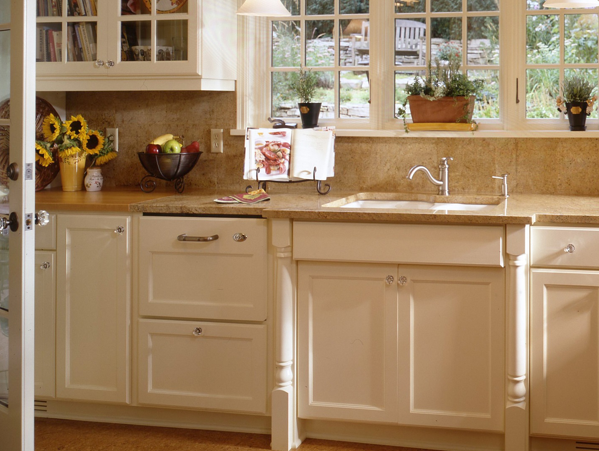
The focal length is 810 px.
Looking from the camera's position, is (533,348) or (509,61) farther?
(509,61)

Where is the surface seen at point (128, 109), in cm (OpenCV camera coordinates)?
(-81, -56, 401)

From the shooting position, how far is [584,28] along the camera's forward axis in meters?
3.43

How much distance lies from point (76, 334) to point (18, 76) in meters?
1.15

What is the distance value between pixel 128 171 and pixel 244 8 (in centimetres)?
112

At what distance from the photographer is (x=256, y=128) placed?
3.64 m

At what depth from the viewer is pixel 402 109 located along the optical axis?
144 inches

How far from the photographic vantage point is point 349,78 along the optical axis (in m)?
3.76

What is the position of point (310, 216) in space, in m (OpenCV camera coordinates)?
(0.04, -0.03, 3.03)

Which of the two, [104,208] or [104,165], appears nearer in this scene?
[104,208]

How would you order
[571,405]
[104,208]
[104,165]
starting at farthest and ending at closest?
[104,165] → [104,208] → [571,405]

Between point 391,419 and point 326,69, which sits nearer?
point 391,419

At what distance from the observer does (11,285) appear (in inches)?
114

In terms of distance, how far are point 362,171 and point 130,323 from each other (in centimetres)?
120

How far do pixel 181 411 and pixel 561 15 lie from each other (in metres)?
2.34

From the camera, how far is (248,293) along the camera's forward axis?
3.21 metres

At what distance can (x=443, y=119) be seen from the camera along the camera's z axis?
3498 mm

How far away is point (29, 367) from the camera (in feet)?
9.46

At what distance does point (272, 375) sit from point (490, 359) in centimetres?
85

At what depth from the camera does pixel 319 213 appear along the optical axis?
3005 millimetres

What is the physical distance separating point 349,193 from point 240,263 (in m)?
0.70

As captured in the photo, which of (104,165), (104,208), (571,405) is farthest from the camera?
(104,165)

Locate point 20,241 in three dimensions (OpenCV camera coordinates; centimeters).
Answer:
(-93, 5, 285)
